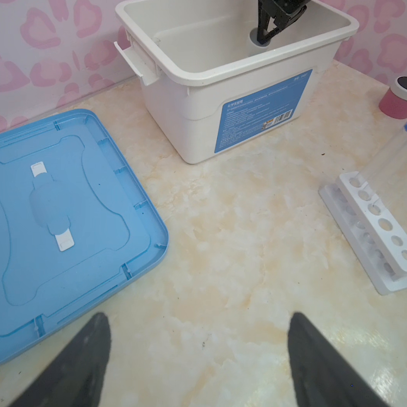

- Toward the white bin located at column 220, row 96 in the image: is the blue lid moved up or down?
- up
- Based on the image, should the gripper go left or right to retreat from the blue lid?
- right
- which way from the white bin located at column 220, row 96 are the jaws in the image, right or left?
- left
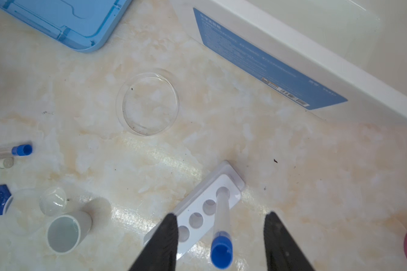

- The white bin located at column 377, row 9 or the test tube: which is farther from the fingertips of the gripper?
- the white bin
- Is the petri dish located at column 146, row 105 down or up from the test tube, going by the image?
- up
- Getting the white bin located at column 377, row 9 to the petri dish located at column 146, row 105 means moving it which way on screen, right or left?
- left
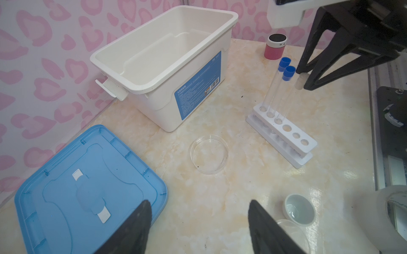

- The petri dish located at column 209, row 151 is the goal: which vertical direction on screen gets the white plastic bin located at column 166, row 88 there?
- down
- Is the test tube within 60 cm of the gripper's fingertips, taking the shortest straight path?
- yes
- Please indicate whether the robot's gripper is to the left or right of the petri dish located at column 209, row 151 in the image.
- left
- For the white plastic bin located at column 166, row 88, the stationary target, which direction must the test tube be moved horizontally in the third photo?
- left
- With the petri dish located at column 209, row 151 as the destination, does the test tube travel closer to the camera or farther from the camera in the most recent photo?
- farther
